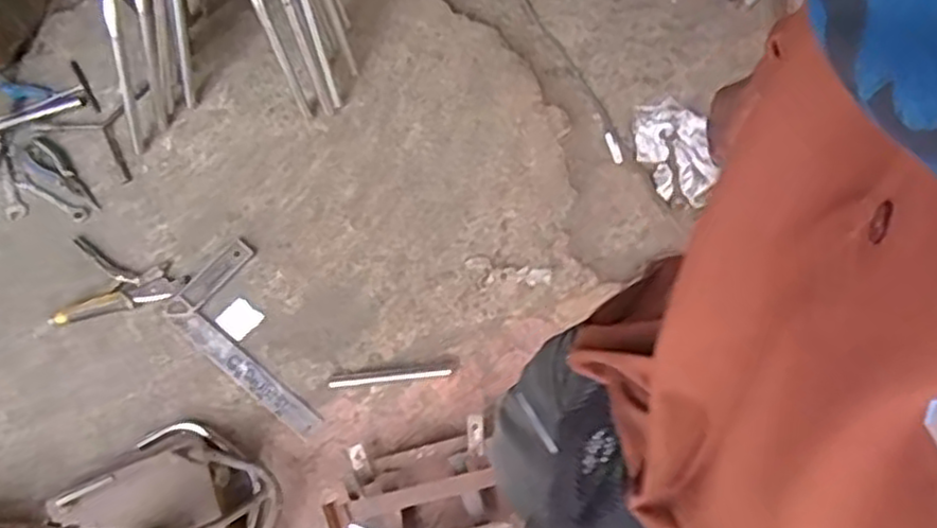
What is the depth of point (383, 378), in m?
1.306
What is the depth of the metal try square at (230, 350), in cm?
131.2
